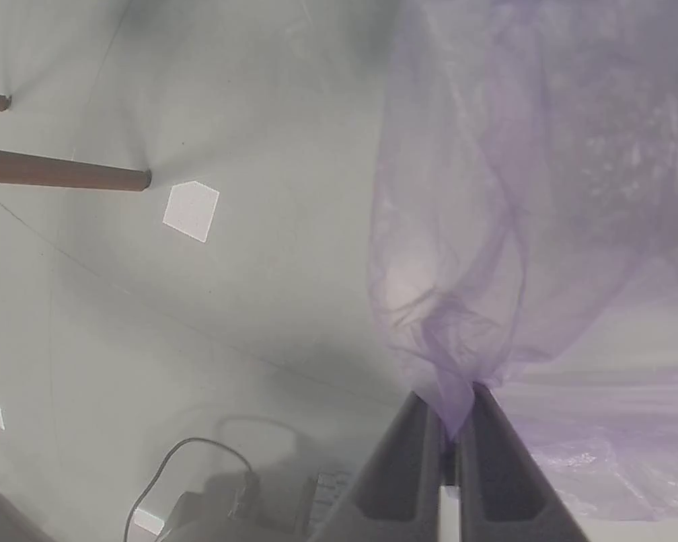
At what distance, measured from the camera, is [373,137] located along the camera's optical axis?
0.41m

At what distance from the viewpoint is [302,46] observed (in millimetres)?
392

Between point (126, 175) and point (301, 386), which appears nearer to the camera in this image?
point (126, 175)

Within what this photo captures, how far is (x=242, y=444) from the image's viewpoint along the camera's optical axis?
55.7 cm

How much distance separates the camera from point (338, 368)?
1.629ft

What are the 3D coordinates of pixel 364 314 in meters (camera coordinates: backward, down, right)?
(-0.470, 0.058, 0.032)

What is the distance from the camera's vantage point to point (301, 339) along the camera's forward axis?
492mm

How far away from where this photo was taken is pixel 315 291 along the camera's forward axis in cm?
47.1

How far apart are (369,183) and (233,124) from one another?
0.20 m

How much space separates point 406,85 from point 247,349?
414mm

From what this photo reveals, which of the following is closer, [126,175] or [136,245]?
[126,175]

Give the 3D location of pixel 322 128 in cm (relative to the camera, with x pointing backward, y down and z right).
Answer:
(-41.6, -17.4, -2.6)

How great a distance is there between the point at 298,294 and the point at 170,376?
0.851 ft

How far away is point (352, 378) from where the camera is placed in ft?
1.64

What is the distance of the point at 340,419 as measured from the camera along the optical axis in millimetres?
519

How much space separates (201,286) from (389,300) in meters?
0.26

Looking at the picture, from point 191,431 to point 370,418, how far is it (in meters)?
0.30

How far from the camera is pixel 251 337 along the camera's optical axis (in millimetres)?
503

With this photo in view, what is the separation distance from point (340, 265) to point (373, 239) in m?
0.06

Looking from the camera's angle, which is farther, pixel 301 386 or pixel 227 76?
pixel 301 386

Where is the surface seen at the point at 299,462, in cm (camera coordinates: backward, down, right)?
(-55.1, 30.7, -7.4)
